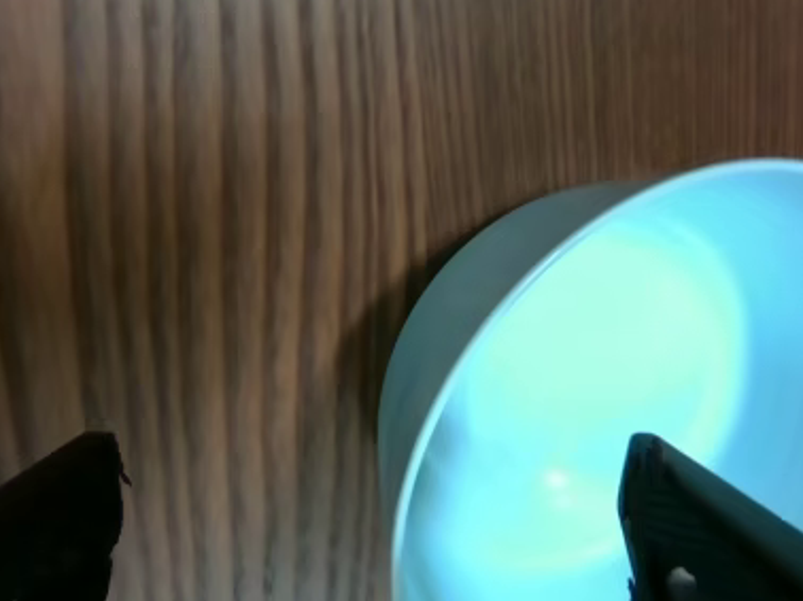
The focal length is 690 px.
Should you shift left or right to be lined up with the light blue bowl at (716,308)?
right
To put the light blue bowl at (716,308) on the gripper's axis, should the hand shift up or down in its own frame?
down
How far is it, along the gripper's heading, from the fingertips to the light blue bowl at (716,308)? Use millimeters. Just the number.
71
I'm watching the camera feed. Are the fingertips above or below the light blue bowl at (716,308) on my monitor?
below
